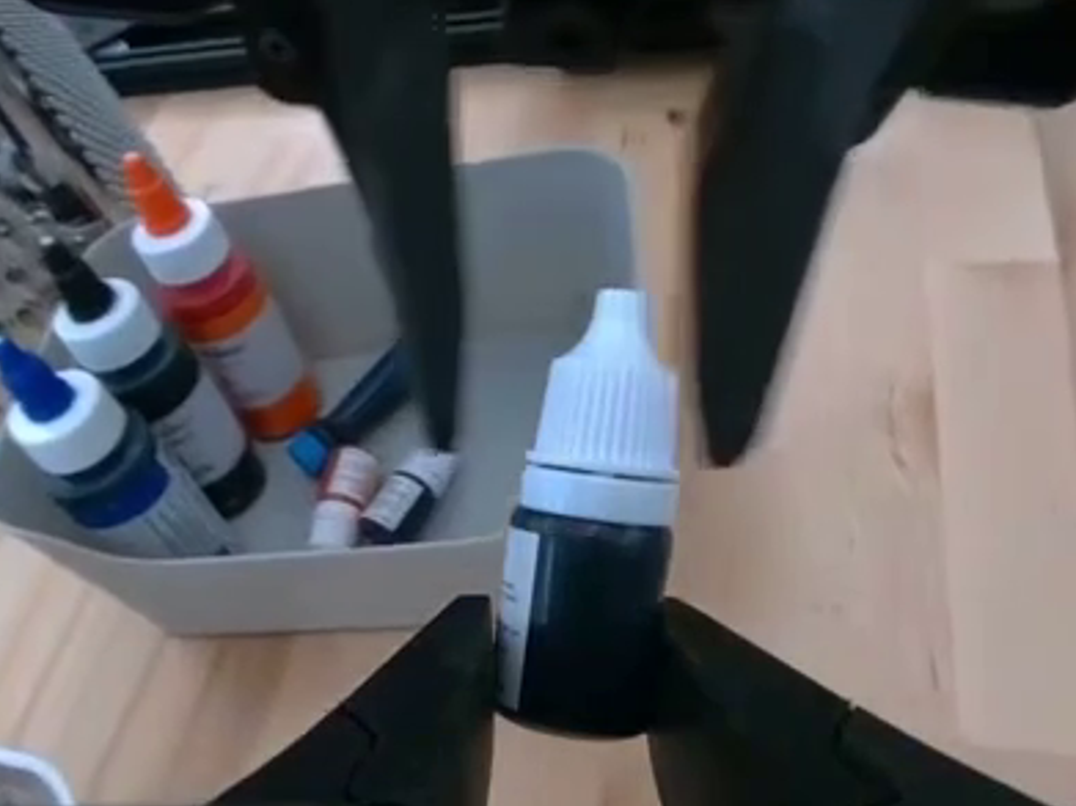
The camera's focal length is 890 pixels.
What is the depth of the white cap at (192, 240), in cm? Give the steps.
Real span ~ 2.8 cm
Edges: (143, 265), (221, 226)
Span in the image = sqrt((221 - 143)**2 + (265 - 226)**2) = 87 px
Distance = focal length * real span / span in the image = 890 * 2.8 / 87 = 28.6 cm
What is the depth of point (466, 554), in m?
0.247
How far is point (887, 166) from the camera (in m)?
0.380
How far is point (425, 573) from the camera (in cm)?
25.8
